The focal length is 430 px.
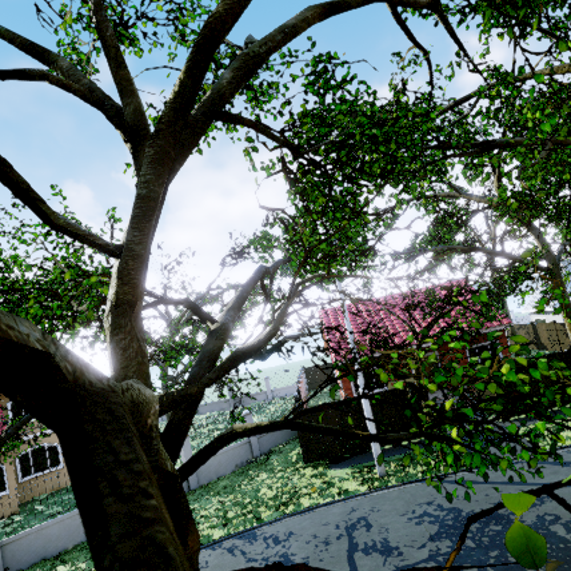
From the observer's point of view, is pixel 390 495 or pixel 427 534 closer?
pixel 427 534

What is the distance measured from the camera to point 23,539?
1526 centimetres

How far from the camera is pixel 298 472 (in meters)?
18.4

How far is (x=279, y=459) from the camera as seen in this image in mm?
20398

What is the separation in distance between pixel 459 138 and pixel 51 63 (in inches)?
634

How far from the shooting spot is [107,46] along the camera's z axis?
5.37m

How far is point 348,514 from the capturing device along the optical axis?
525 inches

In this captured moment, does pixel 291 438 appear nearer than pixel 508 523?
No

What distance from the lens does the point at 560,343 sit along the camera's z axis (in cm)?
3098

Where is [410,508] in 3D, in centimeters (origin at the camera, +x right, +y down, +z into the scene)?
(383, 685, 1267)

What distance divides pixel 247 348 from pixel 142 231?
169 centimetres

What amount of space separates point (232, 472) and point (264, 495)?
4575 millimetres

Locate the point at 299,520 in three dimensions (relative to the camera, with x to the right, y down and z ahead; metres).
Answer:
(0.49, 7.72, 13.75)

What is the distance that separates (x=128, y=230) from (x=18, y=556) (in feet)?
53.4

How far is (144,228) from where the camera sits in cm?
460

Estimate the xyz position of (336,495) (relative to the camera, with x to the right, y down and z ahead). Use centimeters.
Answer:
(185, 746, 1483)

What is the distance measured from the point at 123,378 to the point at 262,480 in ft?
52.6

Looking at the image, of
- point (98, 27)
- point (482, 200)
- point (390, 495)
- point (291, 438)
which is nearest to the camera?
point (98, 27)

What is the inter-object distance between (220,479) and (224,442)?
17835mm

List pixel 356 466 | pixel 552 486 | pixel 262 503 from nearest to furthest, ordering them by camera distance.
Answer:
pixel 552 486 < pixel 262 503 < pixel 356 466

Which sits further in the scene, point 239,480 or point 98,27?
point 239,480

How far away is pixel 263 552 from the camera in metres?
12.2

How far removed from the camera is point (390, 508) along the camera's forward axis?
13.0 metres
